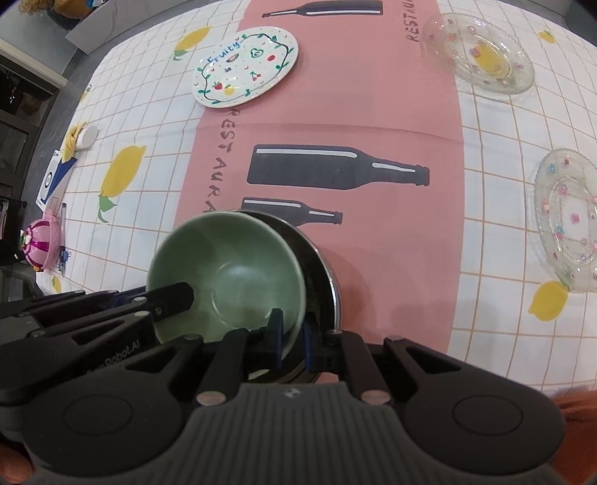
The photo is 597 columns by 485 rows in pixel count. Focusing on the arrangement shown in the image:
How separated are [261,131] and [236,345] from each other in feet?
0.837

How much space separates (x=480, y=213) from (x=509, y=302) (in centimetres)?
8.7

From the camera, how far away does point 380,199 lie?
0.793 ft

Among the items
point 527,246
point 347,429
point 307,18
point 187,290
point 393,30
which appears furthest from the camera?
point 307,18

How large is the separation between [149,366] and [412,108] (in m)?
0.299

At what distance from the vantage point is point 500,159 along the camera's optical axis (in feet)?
0.695

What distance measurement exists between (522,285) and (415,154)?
163 millimetres

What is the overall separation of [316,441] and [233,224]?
12.6 centimetres

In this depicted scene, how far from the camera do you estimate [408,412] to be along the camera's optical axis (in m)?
0.049

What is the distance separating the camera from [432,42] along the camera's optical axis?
24.1cm

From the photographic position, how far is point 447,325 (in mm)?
211

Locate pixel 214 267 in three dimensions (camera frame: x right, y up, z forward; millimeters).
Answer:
(-52, -11, 178)

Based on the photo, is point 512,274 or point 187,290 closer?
point 187,290

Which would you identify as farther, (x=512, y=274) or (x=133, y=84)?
(x=133, y=84)

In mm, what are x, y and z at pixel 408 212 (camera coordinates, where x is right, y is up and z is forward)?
(102, 34, 234)

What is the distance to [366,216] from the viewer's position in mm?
244

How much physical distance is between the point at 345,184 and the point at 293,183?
50 millimetres

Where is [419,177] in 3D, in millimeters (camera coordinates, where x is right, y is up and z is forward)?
(116, 68, 234)

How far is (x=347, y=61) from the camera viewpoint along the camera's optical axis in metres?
0.267

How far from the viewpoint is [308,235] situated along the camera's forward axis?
0.256 meters

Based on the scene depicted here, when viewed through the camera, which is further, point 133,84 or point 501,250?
point 133,84

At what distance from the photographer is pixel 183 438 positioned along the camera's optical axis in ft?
0.134

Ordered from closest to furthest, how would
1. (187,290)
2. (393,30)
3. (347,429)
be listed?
(347,429) < (187,290) < (393,30)
